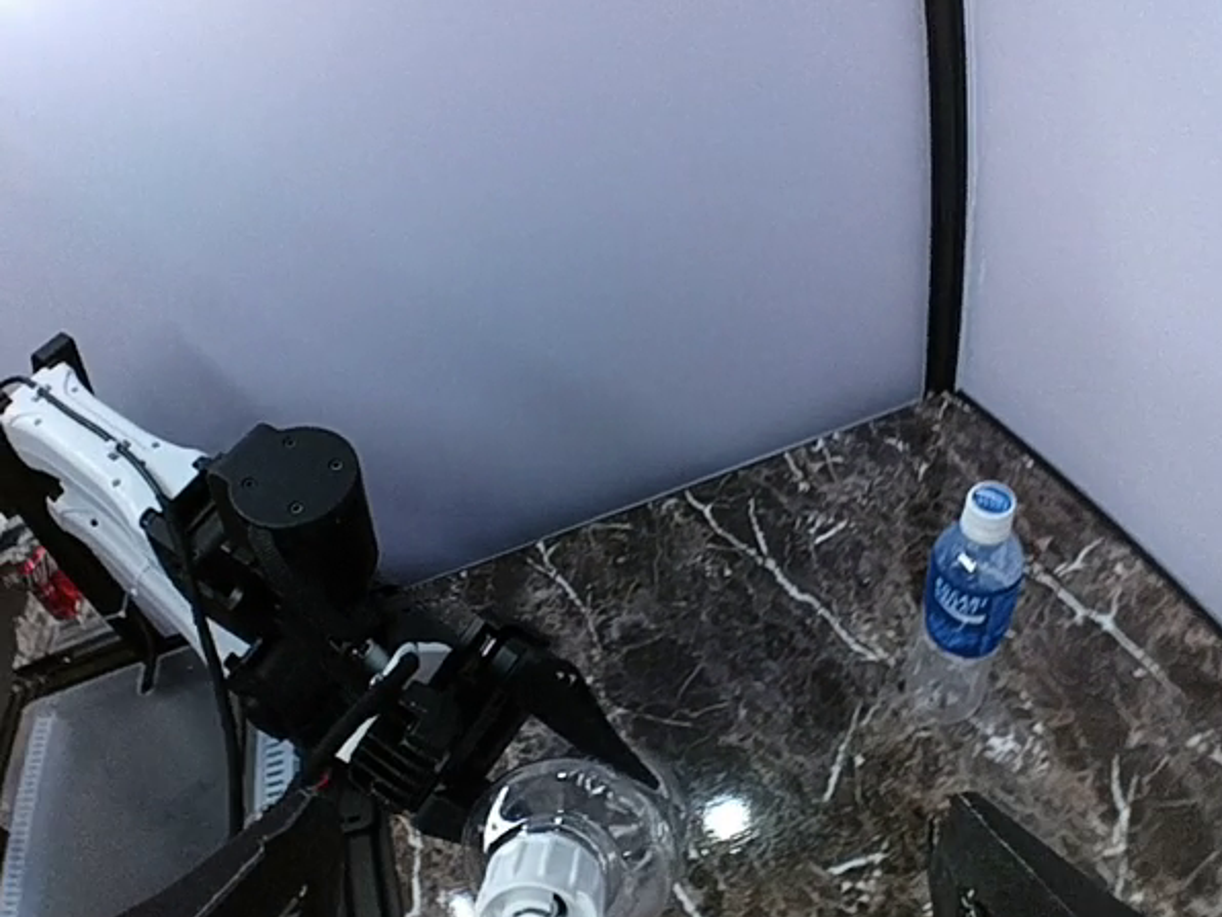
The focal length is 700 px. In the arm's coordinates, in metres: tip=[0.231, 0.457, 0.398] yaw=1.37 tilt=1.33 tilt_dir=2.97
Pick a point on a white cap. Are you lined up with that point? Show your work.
White cap: pixel (538, 899)
Going straight down, the gripper lands: below the picture
Error right in the picture ≈ -0.036 m
Error up in the picture ≈ 0.012 m
Picture right, in the arm's axes = (cos(yaw), sin(yaw)) = (cos(1.37), sin(1.37)) = (0.199, 0.980)
Picture up, in the arm's axes = (-sin(yaw), cos(yaw)) = (-0.980, 0.199)
Move = error right × picture right + error up × picture up = -0.036 × (0.199, 0.980) + 0.012 × (-0.980, 0.199) = (-0.019, -0.033) m
Target = tip + move = (0.231, 0.457) + (-0.019, -0.033) = (0.212, 0.424) m
Distance to move = √((-0.019)² + (-0.033)²) = 0.038 m
Lined up (within 0.02 m)? 0.038 ≥ 0.02, so no
